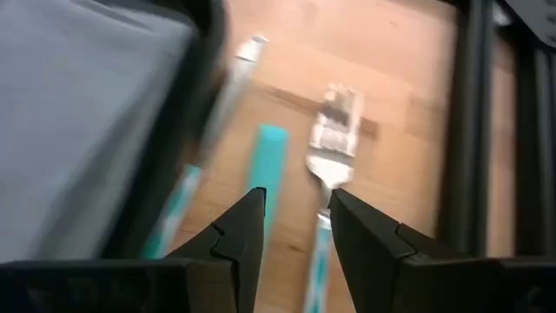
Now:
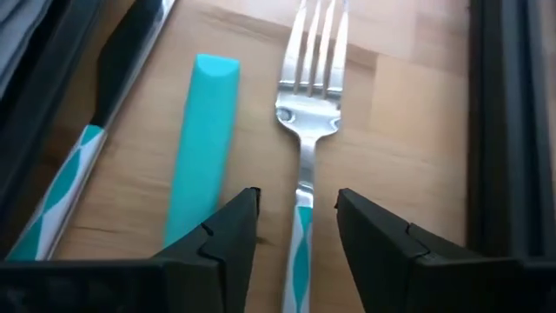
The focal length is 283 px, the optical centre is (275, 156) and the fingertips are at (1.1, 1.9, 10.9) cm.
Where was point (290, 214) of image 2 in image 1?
[313, 231]
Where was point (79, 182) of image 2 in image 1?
[183, 203]
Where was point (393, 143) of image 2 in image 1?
[387, 190]
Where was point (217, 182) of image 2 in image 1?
[269, 211]
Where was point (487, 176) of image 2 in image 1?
[450, 217]
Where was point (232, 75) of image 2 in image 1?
[283, 139]
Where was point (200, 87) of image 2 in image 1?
[260, 146]
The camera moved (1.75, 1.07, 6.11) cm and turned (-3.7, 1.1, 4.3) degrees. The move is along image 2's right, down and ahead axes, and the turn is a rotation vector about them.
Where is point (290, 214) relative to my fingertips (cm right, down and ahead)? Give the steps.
Match in image 1: (313, 231)
Lens distortion: small
Without the rotation = (313, 231) rotated by (3.7, -1.1, -4.3) degrees = (312, 209)
Shift in x = 312 - 290 = 22 px
Pixels from centre = 312 - 275 = 37 px
Depth = (focal length * move right - pixels from centre * move ahead) / shift = (283 * 1.75 - 37 * 6.11) / 22 = (495.25 - 226.07) / 22 = 269.18 / 22 = 12.2 cm
Right of the camera = (x - centre x) * depth / focal length = (290 - 275) * 12.2 / 283 = 0.6 cm
Down from the camera = (y - centre y) * depth / focal length = (214 - 156) * 12.2 / 283 = 2.5 cm
Offset = (right, down, depth) - fingertips = (0.6, 2.5, 12.2) - (1.1, 1.9, 10.9) = (-0.5, 0.6, 1.3) cm
Would the fingertips close on that exact spot? maybe
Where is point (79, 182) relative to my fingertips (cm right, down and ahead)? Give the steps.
Match in image 1: (183, 203)
Lens distortion: small
Without the rotation = (183, 203) rotated by (3.7, -1.1, -4.3) degrees = (181, 192)
Shift in x = 181 - 79 = 102 px
Pixels from centre = 181 - 275 = -94 px
Depth = (focal length * move right - pixels from centre * move ahead) / shift = (283 * 1.75 - (-94) * 6.11) / 102 = (495.25 - (-574.34)) / 102 = 1069.59 / 102 = 10.5 cm
Right of the camera = (x - centre x) * depth / focal length = (79 - 275) * 10.5 / 283 = -7.3 cm
Down from the camera = (y - centre y) * depth / focal length = (182 - 156) * 10.5 / 283 = 1.0 cm
Offset = (right, down, depth) - fingertips = (-7.3, 1.0, 10.5) - (1.1, 1.9, 10.9) = (-8.4, -0.9, -0.4) cm
Would the fingertips close on that exact spot? no
